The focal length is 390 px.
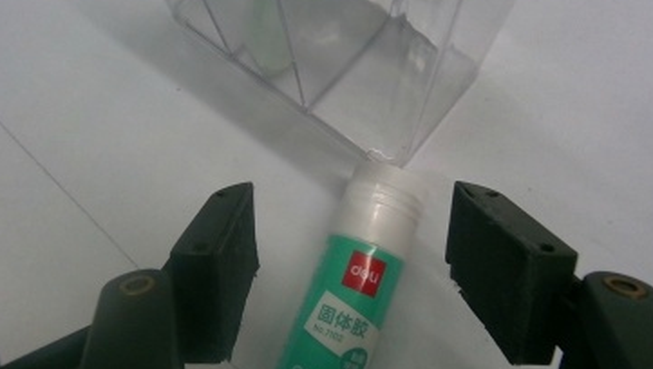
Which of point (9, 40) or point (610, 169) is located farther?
point (9, 40)

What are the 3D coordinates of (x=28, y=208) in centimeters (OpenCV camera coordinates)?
(-11.8, 1.0, 15.2)

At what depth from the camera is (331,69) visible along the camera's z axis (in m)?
0.160

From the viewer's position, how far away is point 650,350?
0.053 meters

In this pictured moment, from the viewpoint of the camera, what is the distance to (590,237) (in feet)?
0.442

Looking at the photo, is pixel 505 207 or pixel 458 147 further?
pixel 458 147

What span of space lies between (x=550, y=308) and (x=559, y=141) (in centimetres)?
9.5

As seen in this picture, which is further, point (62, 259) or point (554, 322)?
point (62, 259)

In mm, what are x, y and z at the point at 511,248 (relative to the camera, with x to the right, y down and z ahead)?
(35, 12, 75)

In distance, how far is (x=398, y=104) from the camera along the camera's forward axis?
0.154 metres

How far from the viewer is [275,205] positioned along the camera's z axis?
146 millimetres

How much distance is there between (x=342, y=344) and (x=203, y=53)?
13.1 cm

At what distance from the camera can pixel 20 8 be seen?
0.185 m

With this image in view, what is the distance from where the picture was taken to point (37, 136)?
162 mm

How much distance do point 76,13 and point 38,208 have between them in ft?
0.310

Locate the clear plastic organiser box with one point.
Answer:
[342,55]

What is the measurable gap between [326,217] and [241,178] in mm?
36

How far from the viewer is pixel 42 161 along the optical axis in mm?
158
